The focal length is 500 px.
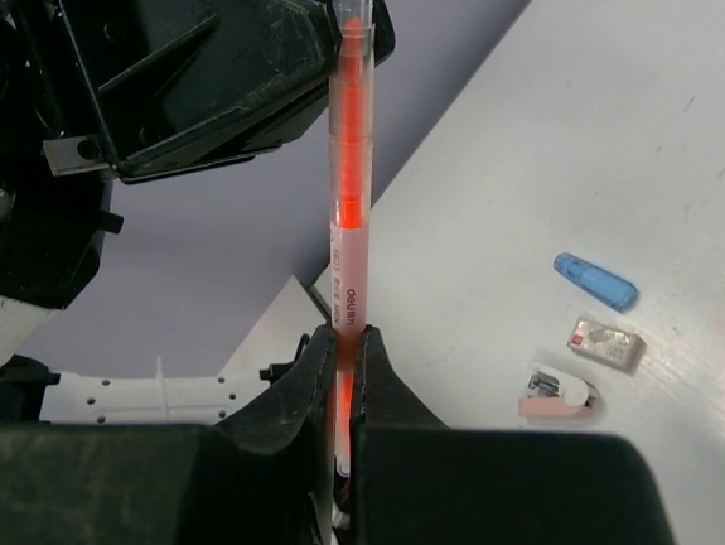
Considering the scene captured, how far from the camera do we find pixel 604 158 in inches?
20.29

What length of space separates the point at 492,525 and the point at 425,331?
0.56 m

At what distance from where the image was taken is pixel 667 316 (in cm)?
41.7

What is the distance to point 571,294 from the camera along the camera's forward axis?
483mm

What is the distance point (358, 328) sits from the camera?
133mm

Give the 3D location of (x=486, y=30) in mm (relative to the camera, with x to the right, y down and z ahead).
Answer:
(185, -362, 737)

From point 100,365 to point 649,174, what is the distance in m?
0.74

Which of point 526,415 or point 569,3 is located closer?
point 526,415

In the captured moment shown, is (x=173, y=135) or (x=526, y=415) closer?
(x=173, y=135)

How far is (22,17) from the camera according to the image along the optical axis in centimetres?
14.5

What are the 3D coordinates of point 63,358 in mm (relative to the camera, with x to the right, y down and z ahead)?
(-418, 121, 691)

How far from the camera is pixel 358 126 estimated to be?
0.359 ft

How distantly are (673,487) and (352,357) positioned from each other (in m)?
0.38

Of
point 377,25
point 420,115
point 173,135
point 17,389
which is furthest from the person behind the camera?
point 420,115

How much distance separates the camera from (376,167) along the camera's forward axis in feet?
2.52

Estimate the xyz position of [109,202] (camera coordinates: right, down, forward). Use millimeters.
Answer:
(-137, -38, 267)

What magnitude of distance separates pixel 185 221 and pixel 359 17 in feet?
2.04

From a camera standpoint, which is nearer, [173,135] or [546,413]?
[173,135]

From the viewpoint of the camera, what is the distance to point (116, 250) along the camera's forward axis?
65.0 cm

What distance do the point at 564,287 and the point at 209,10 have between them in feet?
1.48

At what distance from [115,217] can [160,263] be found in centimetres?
45.5

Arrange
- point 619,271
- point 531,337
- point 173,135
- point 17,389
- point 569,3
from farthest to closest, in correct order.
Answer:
point 569,3
point 531,337
point 619,271
point 17,389
point 173,135

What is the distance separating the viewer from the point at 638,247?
0.46 meters
